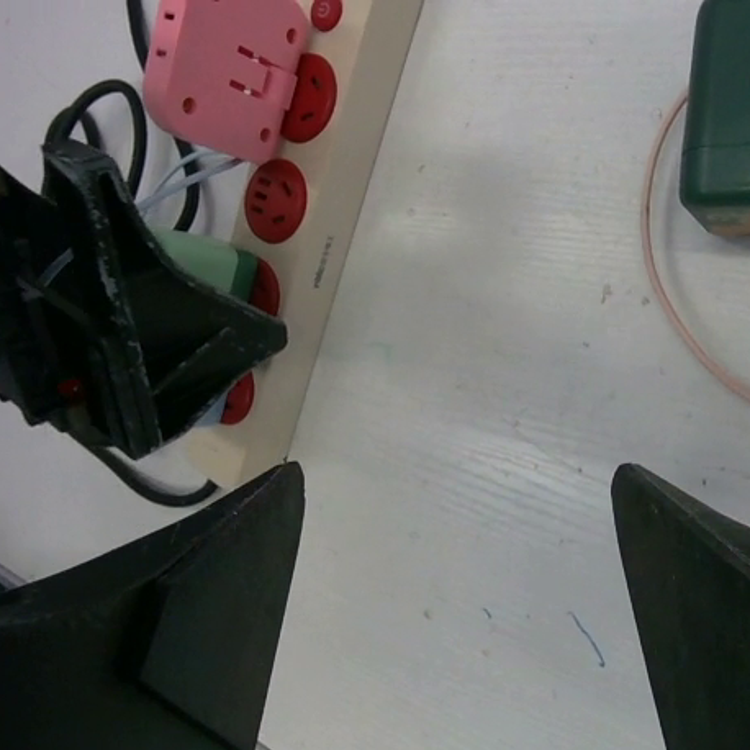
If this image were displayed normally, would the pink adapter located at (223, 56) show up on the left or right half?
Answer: left
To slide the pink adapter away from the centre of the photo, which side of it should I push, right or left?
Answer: right
